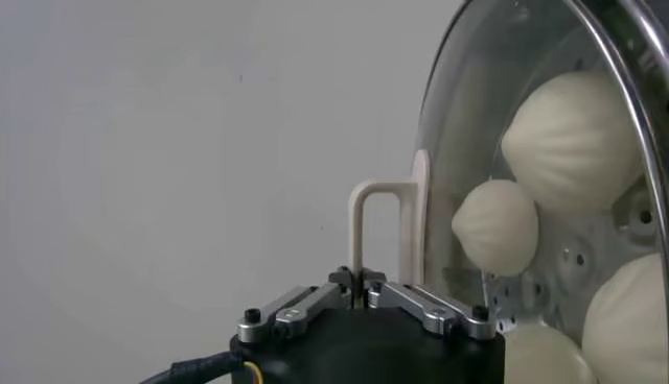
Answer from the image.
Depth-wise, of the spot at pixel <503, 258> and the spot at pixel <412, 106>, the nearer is the spot at pixel <503, 258>.
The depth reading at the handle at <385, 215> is 538 millimetres.
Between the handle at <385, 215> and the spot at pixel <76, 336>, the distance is 533 millimetres.
